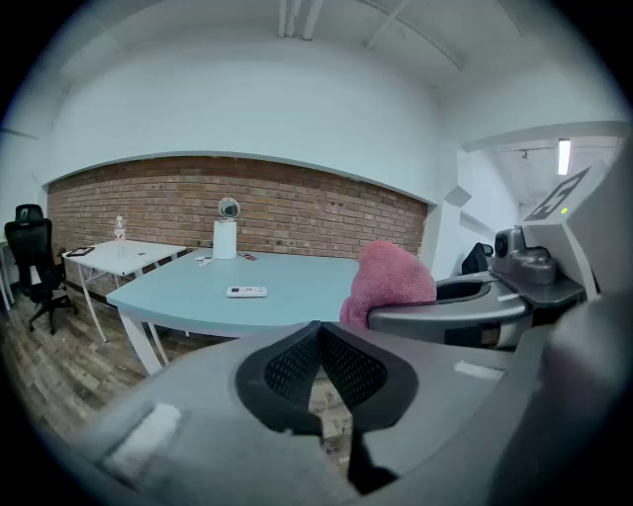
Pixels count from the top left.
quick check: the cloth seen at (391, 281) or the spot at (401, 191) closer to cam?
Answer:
The cloth seen at (391, 281)
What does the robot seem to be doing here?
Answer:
Handling a cloth at a table
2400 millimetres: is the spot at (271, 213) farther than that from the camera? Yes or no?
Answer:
No
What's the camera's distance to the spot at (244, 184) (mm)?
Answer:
949 millimetres
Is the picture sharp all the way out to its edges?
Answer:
No, the wide-angle view is dark at the corners and blurry near the lower edges.
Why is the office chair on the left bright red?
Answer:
It isn't red; the office chair on the left is black.
